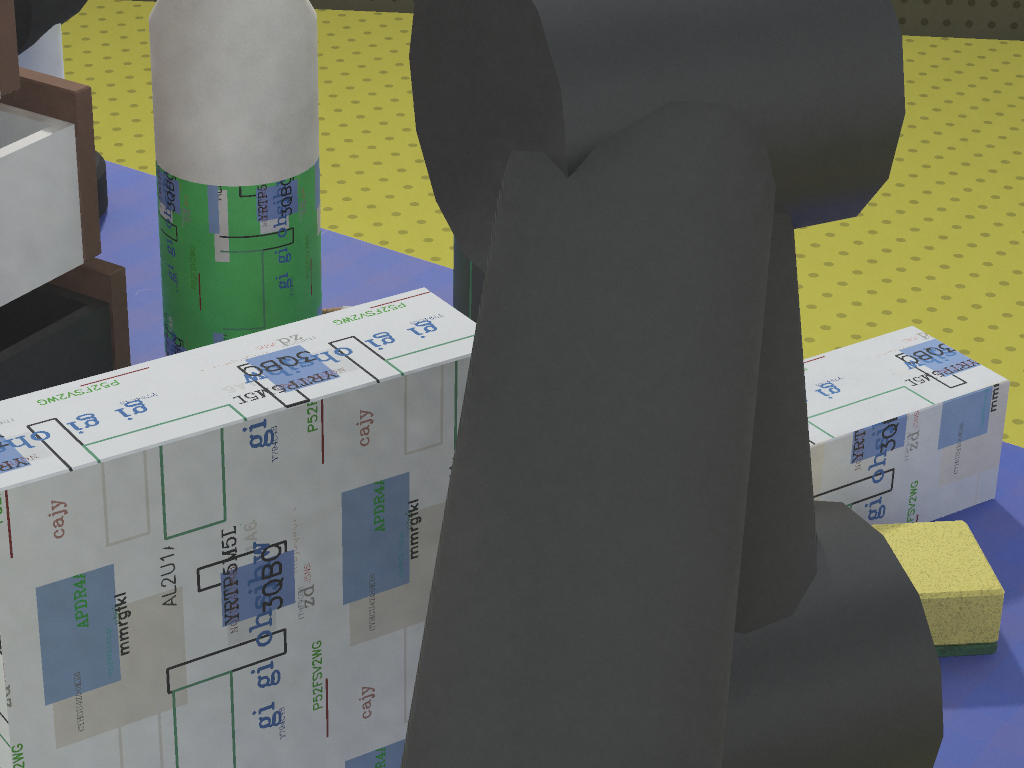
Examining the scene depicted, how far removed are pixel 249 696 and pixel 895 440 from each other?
492 mm

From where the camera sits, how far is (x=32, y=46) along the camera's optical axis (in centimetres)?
155.6

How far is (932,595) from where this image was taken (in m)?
1.178

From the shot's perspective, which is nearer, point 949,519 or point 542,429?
point 542,429

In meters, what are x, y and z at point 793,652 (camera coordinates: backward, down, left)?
(-0.784, 0.085, -0.089)

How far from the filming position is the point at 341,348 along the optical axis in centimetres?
87.2

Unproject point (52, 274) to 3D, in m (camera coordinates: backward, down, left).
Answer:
(-1.273, -0.056, 0.237)

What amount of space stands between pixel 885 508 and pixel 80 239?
441 mm

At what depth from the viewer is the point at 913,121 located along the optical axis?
3.845m

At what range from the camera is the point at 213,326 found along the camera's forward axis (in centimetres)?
133.4

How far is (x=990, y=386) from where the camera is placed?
129.1 cm

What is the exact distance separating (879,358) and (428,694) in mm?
717

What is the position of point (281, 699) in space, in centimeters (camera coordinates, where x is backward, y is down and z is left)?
(-88.5, 11.3, 8.3)

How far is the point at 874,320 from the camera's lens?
10.572 feet

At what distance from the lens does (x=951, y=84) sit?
3.992 m

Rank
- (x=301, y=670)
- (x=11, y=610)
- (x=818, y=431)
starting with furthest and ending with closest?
(x=818, y=431) > (x=301, y=670) > (x=11, y=610)

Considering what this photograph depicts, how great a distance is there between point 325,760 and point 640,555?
30.2 cm

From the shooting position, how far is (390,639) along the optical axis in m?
0.903

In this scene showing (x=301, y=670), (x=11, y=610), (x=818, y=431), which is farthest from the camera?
(x=818, y=431)

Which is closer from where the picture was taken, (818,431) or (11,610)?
(11,610)

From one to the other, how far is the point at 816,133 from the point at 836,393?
544 millimetres

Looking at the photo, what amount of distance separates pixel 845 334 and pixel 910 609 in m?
2.404

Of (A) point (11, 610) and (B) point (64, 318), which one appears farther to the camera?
(B) point (64, 318)
